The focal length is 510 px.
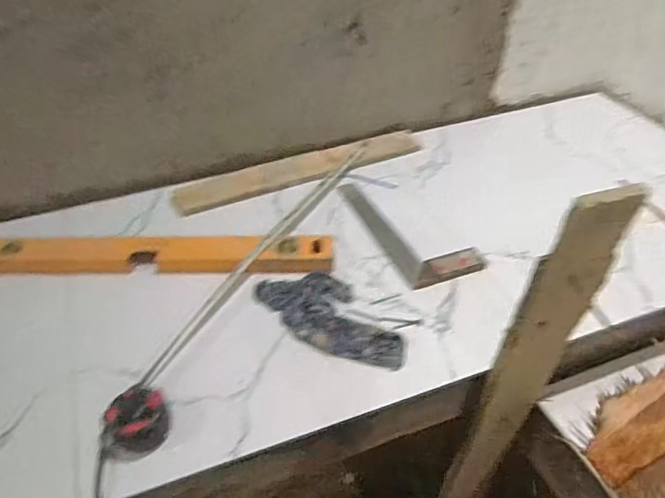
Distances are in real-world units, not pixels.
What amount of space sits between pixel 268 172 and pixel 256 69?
0.604 feet

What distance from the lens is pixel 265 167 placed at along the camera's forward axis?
959mm

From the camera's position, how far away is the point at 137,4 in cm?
84.3

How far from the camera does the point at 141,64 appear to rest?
889 mm

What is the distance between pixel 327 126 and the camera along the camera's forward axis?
1039mm

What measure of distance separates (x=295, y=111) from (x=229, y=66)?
14.4cm

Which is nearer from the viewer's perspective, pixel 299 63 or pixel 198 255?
pixel 198 255

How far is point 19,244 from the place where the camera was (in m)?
0.812

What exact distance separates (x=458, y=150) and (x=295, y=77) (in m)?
0.352

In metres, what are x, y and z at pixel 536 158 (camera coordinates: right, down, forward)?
(0.399, -0.170, 1.020)

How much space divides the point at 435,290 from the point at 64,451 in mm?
531

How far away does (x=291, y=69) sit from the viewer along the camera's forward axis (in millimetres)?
979

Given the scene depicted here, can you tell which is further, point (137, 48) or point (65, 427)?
point (137, 48)

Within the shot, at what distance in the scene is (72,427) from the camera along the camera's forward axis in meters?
0.582

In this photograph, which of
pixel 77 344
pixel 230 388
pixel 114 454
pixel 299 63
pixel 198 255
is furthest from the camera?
pixel 299 63

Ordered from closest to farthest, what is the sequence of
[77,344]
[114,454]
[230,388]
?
[114,454] → [230,388] → [77,344]

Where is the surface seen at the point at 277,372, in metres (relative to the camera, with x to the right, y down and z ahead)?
(-0.071, 0.161, 0.637)

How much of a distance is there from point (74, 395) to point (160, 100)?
54.7 centimetres

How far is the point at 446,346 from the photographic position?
26.12 inches

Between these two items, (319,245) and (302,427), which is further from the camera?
(319,245)

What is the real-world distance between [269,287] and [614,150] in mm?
748

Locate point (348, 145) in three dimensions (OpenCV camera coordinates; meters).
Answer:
(0.032, -0.201, 1.050)

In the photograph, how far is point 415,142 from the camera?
1.088 metres
